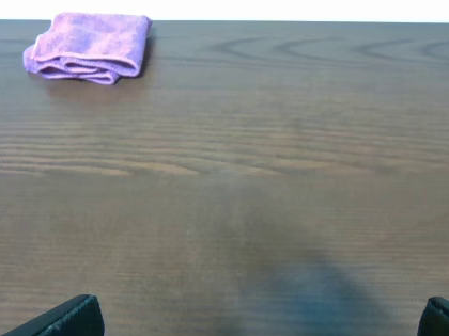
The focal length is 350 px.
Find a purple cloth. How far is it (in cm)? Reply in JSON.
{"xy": [90, 46], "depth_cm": 40.7}
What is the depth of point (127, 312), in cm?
22.5
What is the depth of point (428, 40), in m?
0.512
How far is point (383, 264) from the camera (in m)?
0.252
